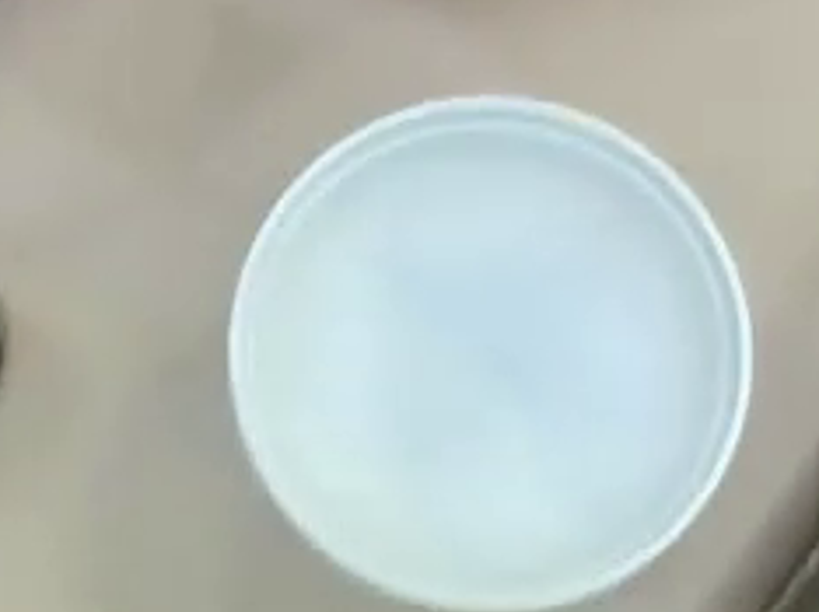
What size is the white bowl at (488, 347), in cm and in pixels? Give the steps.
Actual size ≈ 11.4 cm
Edge pixels: (229, 354), (750, 354)
Size in the image = 750 − 229 = 521 px
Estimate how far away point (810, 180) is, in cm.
31.1
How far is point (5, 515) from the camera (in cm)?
32.4
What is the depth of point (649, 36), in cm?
31.6
